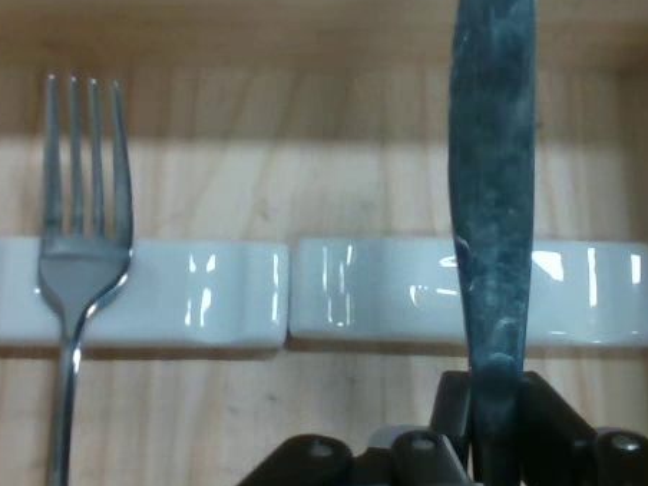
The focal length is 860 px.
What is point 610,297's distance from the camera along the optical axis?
0.264 m

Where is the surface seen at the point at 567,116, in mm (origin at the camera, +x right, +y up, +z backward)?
(83, 43, -296)

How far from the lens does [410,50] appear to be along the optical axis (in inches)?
11.42

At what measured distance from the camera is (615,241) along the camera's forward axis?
0.282 m

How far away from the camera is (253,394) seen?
0.266 meters

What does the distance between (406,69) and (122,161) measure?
0.101 metres

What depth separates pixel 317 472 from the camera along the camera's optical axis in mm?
129

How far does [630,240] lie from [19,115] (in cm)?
20.7

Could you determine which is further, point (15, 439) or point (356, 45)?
point (356, 45)

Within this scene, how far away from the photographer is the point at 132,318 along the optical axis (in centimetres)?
26.2

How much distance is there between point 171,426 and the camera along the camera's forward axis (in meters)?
0.263

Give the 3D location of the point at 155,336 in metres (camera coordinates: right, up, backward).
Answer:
(-0.050, -0.028, -0.261)

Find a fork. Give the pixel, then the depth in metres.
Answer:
[81, 291], 0.262 metres

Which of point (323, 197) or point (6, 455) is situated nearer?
point (6, 455)

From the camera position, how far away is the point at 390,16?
0.891ft

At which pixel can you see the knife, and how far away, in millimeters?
[496,205], 173 millimeters

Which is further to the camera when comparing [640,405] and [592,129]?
[592,129]

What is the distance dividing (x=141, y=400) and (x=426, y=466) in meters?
0.155

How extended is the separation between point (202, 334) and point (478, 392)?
0.361 feet
